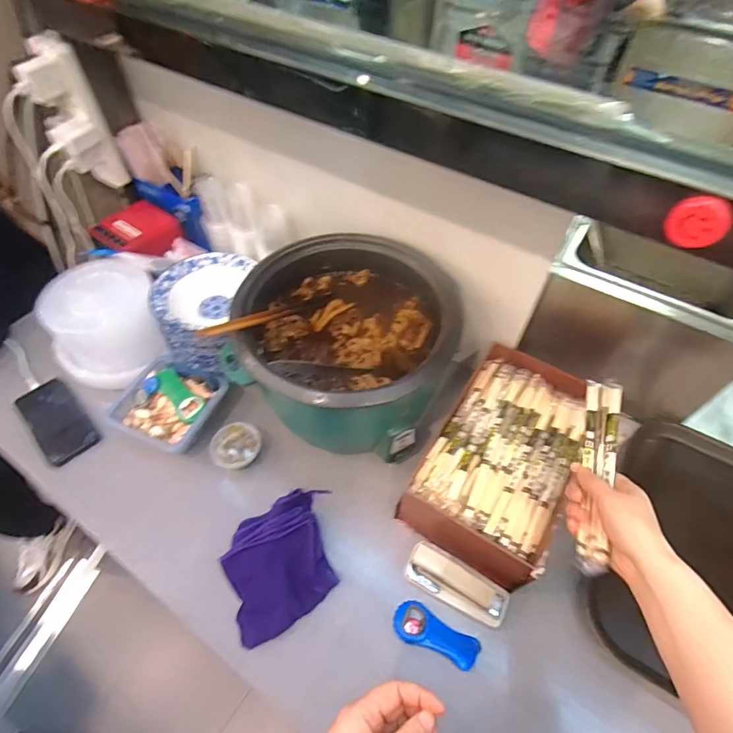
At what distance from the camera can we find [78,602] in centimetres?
120.8

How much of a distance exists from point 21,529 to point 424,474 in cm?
125.6

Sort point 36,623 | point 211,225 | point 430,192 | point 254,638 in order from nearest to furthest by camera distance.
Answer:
point 254,638
point 430,192
point 211,225
point 36,623

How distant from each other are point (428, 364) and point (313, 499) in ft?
0.86

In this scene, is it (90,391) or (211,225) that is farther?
(211,225)

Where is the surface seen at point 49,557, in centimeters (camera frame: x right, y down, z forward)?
(-88.8, 53.5, 122.1)

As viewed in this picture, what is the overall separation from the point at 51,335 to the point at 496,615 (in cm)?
77.6

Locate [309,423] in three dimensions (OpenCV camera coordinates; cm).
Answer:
(-7.7, 7.7, 58.9)

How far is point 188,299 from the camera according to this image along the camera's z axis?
0.67 m

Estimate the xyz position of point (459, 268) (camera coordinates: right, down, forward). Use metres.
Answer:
(0.136, -0.142, 0.634)

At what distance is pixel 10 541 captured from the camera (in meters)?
1.21

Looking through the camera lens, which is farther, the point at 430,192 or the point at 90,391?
the point at 90,391

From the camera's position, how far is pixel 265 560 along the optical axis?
1.812 ft

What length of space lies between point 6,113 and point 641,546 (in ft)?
3.15

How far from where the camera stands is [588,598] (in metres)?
0.55

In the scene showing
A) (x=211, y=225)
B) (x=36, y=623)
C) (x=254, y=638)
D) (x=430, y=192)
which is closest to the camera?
(x=254, y=638)

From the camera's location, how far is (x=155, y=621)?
1244 mm

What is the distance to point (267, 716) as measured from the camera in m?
1.00

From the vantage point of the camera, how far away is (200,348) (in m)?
0.64

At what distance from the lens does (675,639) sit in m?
0.34

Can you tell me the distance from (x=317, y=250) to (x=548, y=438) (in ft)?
1.35

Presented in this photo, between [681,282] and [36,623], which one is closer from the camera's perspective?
[681,282]

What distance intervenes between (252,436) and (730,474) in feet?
2.27
